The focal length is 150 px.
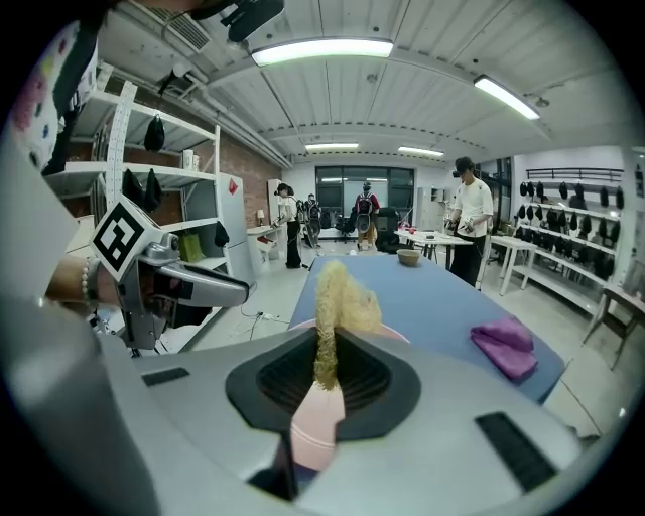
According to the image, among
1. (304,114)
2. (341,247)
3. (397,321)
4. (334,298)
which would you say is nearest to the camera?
(334,298)

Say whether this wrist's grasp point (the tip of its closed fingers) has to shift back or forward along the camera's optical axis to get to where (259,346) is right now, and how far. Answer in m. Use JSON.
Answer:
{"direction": "back", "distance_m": 0.041}

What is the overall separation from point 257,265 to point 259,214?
1475mm

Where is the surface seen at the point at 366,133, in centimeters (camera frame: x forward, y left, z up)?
(261.2, -81.2, 246.3)

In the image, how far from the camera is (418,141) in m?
2.771

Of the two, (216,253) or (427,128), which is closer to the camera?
(216,253)

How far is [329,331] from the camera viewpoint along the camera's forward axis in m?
0.100

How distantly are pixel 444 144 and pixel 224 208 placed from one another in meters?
4.504

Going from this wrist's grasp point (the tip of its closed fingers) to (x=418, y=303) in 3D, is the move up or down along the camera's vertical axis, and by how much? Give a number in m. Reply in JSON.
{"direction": "down", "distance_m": 0.091}

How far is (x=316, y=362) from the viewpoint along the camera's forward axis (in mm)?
95

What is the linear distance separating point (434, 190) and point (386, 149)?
1.939 m

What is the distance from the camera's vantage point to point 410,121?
85.86 inches

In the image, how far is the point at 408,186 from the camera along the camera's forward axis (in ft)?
14.530

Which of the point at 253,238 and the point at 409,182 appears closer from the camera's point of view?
the point at 253,238

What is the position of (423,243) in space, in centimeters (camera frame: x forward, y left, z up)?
(130.7, -92.8, 8.4)

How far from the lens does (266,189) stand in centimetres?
359.6

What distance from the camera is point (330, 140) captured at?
3.287 metres

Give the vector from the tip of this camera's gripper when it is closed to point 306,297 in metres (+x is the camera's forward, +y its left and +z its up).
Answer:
(0.316, 0.051, -0.079)

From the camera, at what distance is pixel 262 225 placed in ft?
11.083

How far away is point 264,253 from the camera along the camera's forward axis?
250.6 cm

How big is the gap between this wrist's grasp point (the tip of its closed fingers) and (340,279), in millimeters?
38

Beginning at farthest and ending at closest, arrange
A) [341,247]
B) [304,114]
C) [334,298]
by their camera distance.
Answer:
[341,247] → [304,114] → [334,298]

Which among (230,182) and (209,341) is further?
(230,182)

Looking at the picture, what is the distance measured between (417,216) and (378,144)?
253.4 centimetres

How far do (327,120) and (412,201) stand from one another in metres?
3.680

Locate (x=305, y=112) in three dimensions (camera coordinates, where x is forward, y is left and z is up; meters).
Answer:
(2.152, 0.388, 2.544)

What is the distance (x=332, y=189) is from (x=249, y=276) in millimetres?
3756
